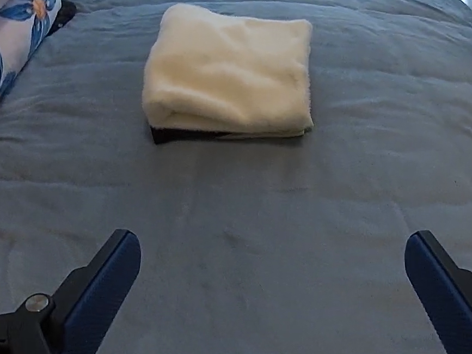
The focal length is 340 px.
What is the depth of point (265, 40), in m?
0.616
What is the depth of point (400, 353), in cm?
30.2
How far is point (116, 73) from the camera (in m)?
0.664
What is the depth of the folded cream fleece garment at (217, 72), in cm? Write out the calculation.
Actual size ≈ 27.1 cm
Edges: (143, 73), (308, 72)
Apparent size = √((308 - 143)² + (73 - 72)²) = 165 px
Depth = focal length · actual size / apparent size = 340 · 27.1 / 165 = 55.8 cm
